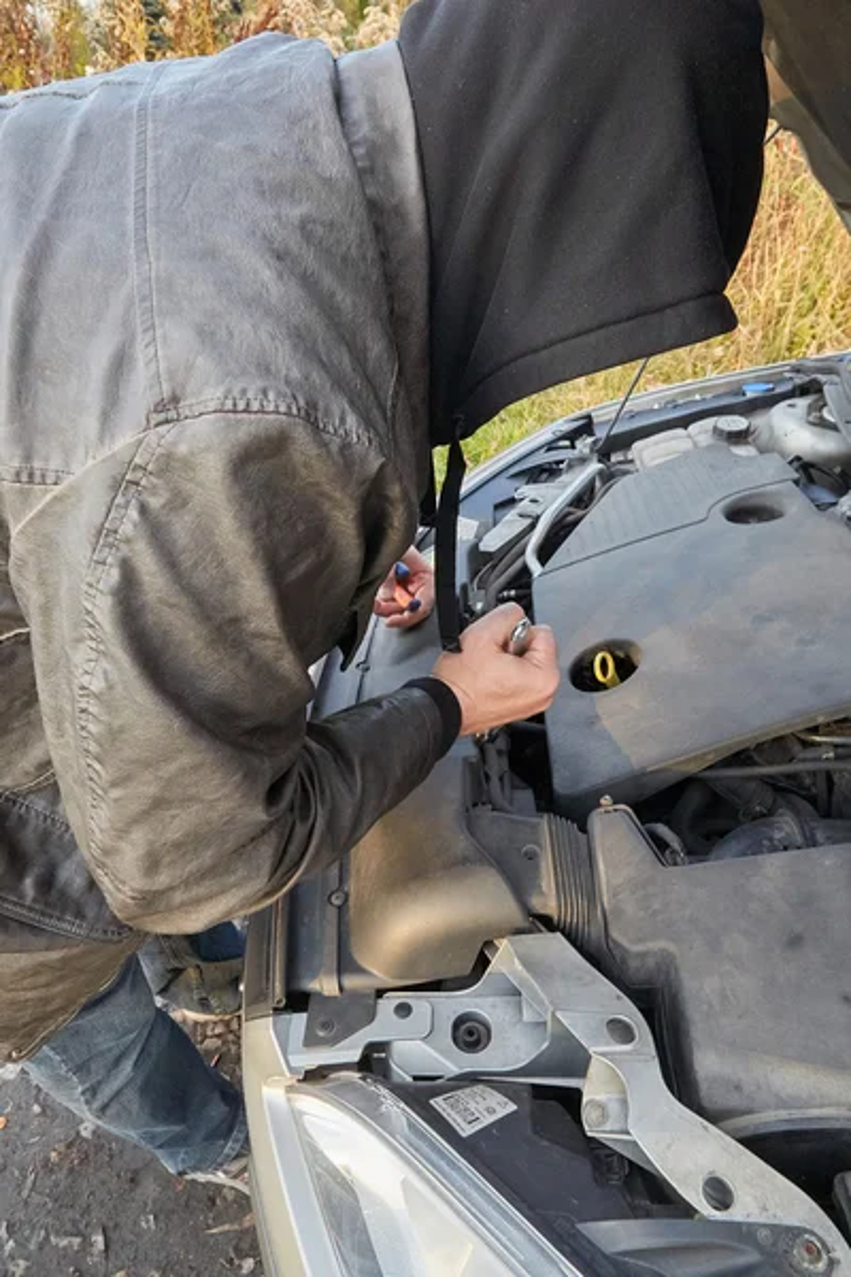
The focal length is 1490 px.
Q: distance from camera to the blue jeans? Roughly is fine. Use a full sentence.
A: Judging by eye, the blue jeans are 150 centimeters from the camera.
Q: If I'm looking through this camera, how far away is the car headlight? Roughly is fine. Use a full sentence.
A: The camera is separated from the car headlight by 102 centimeters.
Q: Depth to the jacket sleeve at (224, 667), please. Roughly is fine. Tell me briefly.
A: The depth of the jacket sleeve at (224, 667) is 92 centimeters.
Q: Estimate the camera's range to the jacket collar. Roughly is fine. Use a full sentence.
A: The jacket collar lies at roughly 95 centimeters from the camera.
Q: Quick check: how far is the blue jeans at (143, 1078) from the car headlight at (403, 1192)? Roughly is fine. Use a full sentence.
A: As the crow flies, the blue jeans at (143, 1078) to the car headlight at (403, 1192) is 55 centimeters.
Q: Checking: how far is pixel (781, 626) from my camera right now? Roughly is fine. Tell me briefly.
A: Looking through the camera, pixel (781, 626) is about 140 centimeters away.
